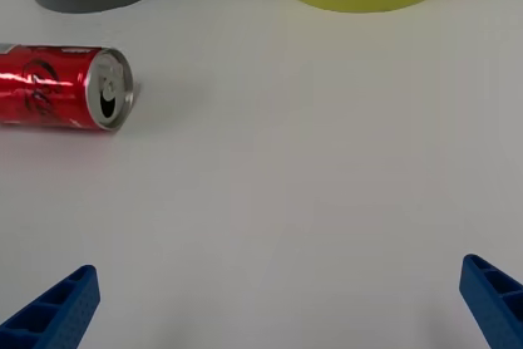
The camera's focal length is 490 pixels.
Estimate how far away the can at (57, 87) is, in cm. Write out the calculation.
Real span: about 5.1 cm
Edges: (57, 127), (58, 47)
Span in pixels = sqrt((58 - 57)^2 + (127 - 47)^2) = 80 px
Depth = focal length * real span / span in pixels = 490 * 5.1 / 80 = 31.2 cm
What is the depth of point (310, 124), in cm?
31.0
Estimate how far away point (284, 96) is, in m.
0.332
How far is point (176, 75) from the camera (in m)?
0.361
